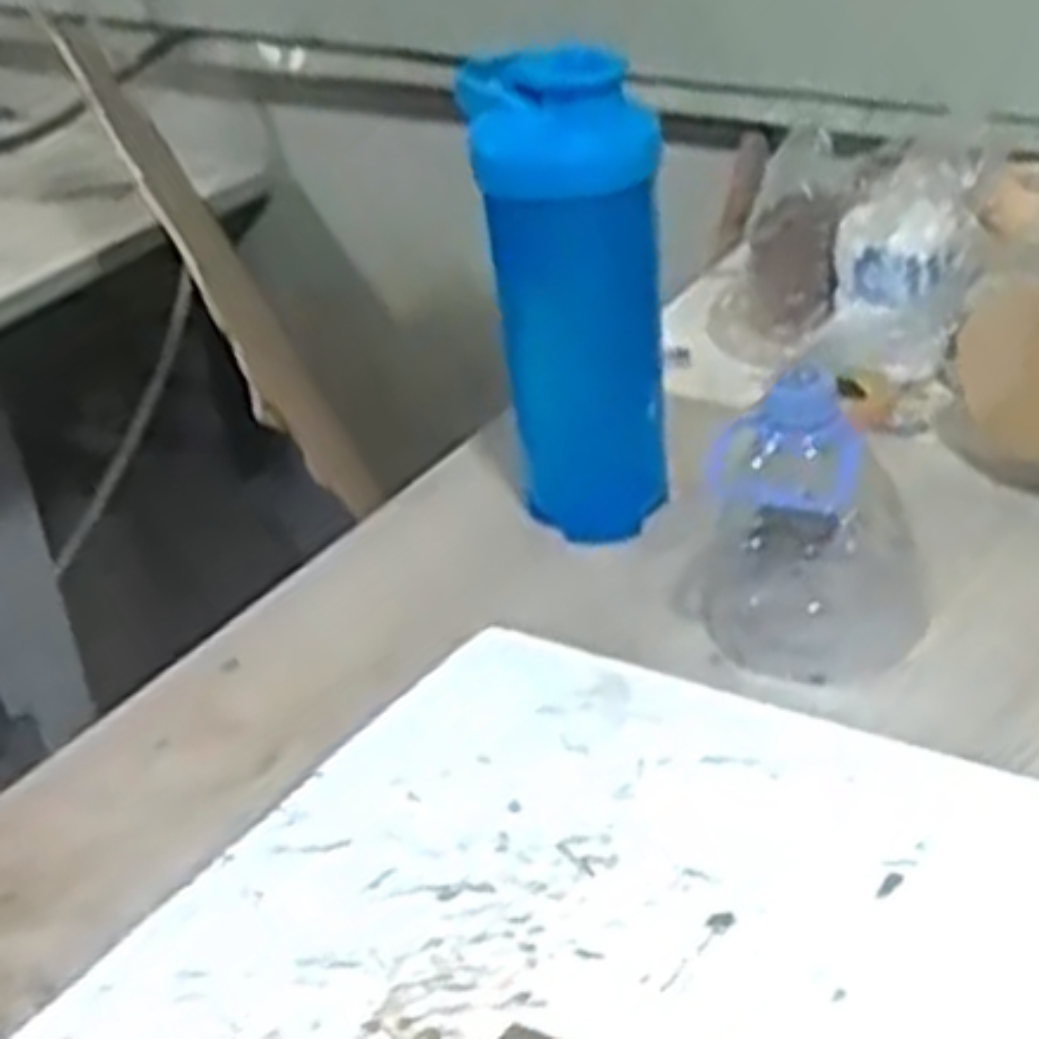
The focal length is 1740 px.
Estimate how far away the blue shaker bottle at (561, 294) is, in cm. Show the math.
Edges: (542, 49), (627, 539)
Actual span ~ 24.3 cm
Span in pixels = sqrt((627 - 542)**2 + (539 - 49)**2) = 497 px
Distance from the camera = focal length * actual span / span in pixels = 1740 * 24.3 / 497 = 85.1 cm
